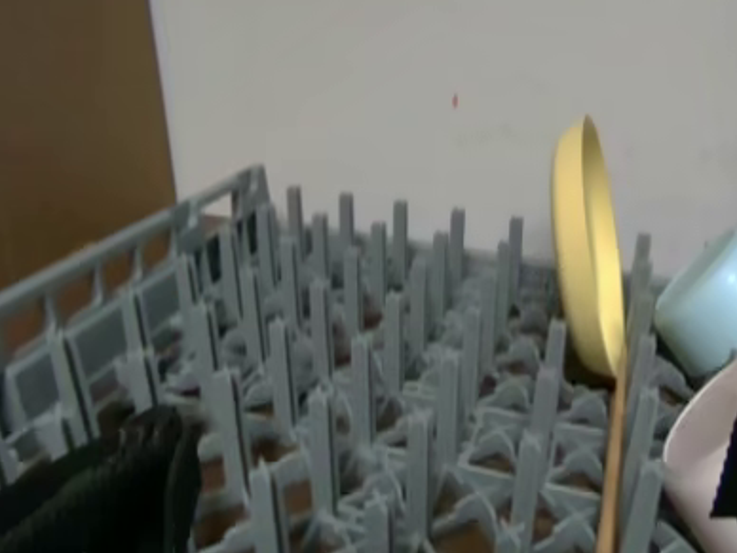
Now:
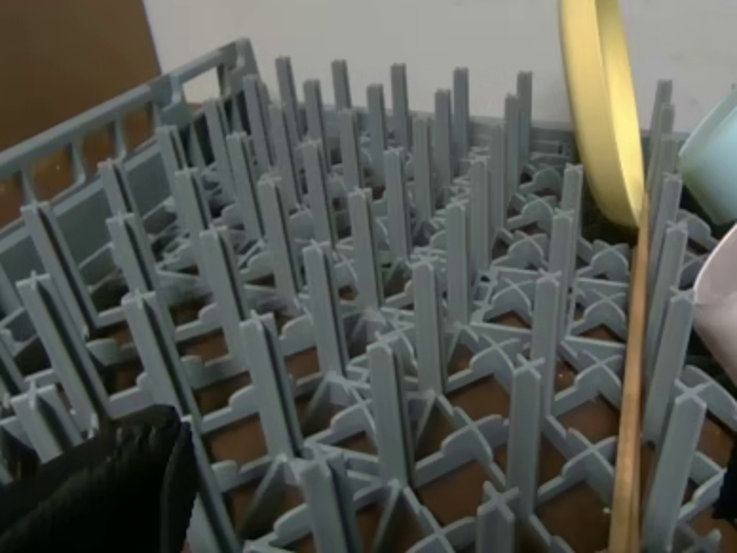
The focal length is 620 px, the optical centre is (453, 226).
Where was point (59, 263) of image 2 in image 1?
[73, 385]
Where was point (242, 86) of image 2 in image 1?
[254, 212]
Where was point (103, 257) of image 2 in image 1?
[110, 375]
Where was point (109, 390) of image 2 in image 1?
hidden
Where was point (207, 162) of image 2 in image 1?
[214, 279]
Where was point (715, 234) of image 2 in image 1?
[688, 385]
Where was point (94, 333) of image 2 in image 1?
hidden
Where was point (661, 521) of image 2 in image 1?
out of view
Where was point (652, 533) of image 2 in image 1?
out of view
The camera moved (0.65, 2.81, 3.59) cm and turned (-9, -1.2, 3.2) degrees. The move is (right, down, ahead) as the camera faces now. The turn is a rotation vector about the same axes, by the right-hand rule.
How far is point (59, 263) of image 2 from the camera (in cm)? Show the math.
Same point in image 1: (73, 385)
Lens distortion: small
With the camera's turn undone = (73, 385) rotated by (9, 1.2, -3.2) degrees = (108, 303)
Shift in x = 108 - 59 = 49 px
Pixels from centre = 108 - 453 = -345 px
Depth = (focal length × move right - pixels from centre × move ahead) / shift = (620 × 0.65 - (-345) × 3.59) / 49 = (403 - (-1238.55)) / 49 = 1641.55 / 49 = 33.5 cm
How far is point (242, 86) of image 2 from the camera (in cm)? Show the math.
Same point in image 1: (254, 212)
Lens distortion: small
With the camera's turn undone = (254, 212) rotated by (9, 1.2, -3.2) degrees = (262, 125)
Shift in y = 125 - 86 = 39 px
Pixels from centre = 125 - 226 = -101 px
Depth = (focal length × move down - pixels from centre × move ahead) / shift = (620 × 2.81 - (-101) × 3.59) / 39 = (1742.2 - (-362.59)) / 39 = 2104.79 / 39 = 54.0 cm
